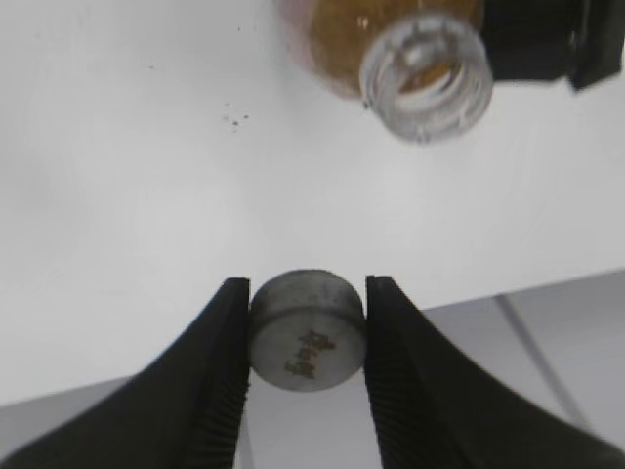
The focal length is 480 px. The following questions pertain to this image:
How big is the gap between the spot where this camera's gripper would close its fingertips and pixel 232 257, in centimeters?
31.7

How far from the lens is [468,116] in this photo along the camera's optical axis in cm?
11.0

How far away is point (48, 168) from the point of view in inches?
13.50

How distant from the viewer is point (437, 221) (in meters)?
0.444

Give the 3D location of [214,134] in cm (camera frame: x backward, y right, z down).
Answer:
(-34.7, -7.3, -5.9)

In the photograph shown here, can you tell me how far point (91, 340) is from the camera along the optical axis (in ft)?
1.540

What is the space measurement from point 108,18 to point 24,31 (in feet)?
0.162

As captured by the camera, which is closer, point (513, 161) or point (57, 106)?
point (57, 106)

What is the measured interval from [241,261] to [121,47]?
0.207 meters

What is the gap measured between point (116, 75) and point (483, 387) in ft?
0.994

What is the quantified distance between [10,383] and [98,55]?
37.5 centimetres

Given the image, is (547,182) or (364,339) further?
(547,182)

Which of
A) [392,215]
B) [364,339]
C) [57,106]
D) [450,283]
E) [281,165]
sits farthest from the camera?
[450,283]

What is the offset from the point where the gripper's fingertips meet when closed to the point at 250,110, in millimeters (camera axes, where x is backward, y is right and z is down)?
(-218, -44, -100)

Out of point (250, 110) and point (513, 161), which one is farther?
point (513, 161)

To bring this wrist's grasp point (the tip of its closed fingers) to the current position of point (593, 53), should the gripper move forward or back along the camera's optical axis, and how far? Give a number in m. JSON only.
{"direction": "forward", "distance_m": 0.041}

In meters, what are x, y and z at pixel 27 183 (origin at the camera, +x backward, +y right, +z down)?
(-0.348, -0.206, -0.024)

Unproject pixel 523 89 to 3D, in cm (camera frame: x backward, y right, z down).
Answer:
(-36.4, 15.7, -9.6)

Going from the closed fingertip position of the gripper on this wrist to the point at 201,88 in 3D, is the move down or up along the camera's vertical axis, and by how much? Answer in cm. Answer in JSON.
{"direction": "up", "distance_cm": 11.1}

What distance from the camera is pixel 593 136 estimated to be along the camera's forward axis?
0.407m

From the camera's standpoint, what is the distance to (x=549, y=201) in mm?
451

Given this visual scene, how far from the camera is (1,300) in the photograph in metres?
0.414

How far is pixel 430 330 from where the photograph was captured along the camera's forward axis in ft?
0.301

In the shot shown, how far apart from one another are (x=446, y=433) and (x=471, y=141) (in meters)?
0.356

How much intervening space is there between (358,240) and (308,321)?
0.343 m

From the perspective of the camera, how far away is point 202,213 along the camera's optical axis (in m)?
0.392

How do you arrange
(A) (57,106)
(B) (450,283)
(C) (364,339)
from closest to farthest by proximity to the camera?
(C) (364,339) < (A) (57,106) < (B) (450,283)
